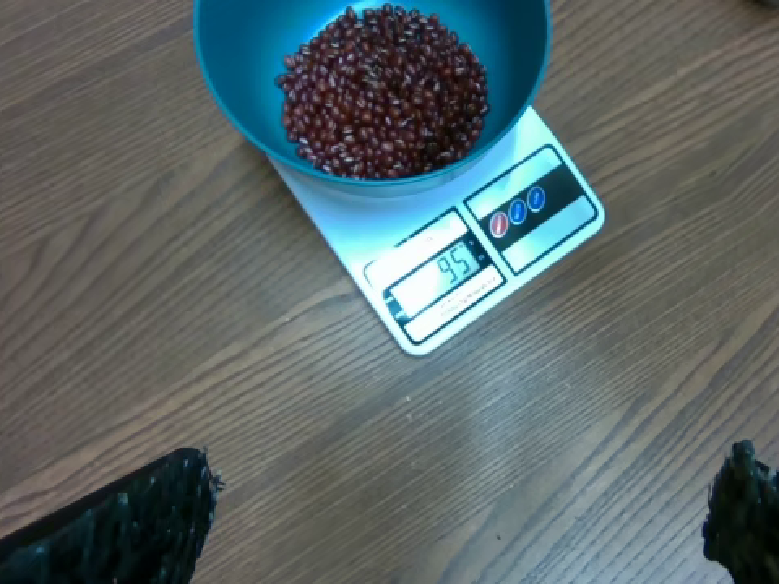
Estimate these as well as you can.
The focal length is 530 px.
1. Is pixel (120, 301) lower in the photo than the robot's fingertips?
No
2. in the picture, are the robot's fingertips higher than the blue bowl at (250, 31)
No
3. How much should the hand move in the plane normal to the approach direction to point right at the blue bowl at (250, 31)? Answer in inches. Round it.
5 inches left, 3 inches up
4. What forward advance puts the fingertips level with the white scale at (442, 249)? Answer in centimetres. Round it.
22 centimetres
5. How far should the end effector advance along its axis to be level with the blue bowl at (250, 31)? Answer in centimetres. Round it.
24 centimetres
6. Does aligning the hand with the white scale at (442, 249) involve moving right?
No
